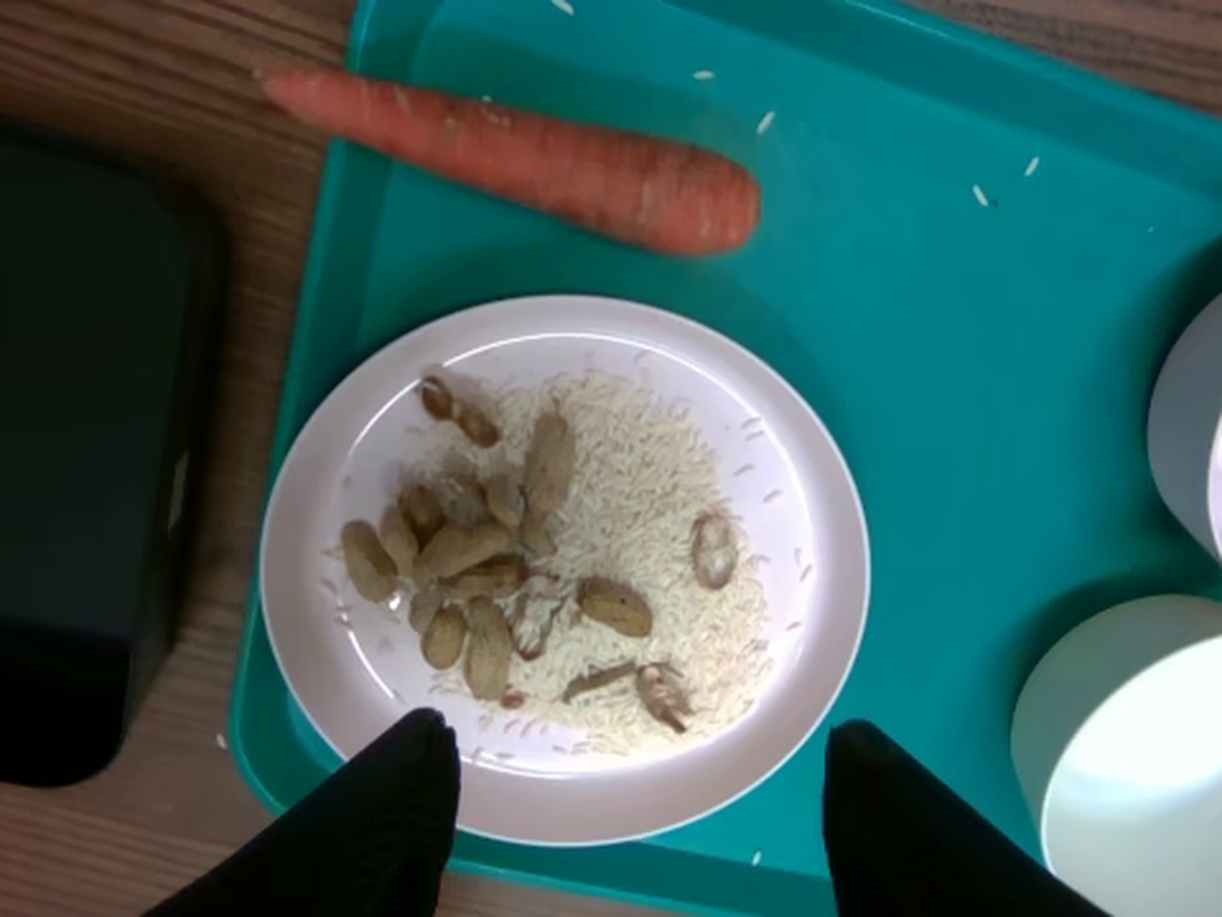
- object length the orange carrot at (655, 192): 5 inches.
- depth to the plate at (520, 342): 10 inches.
